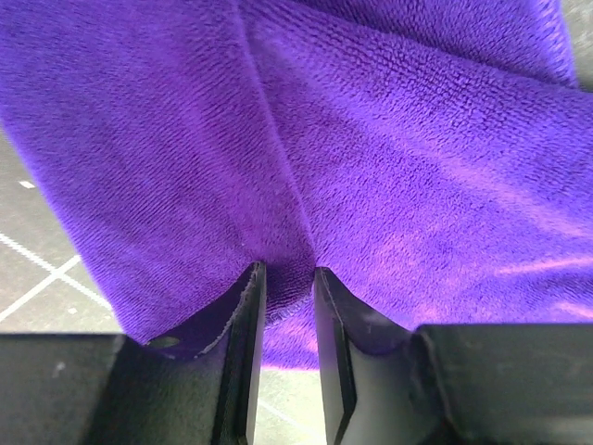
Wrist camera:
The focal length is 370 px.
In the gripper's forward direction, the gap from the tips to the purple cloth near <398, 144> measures 1.7 cm.
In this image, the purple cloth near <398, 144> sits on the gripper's right.
